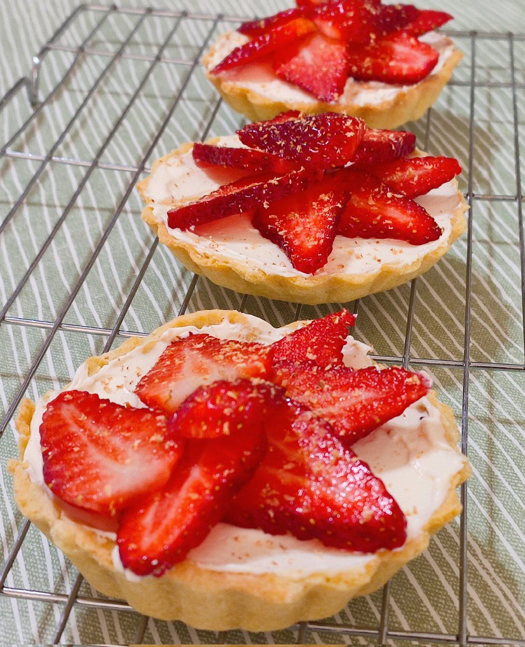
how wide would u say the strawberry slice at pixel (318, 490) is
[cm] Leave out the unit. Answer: 2.2
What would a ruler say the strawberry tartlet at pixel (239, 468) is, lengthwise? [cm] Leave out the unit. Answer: 9.9
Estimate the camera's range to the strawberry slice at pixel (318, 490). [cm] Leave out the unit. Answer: 24.0
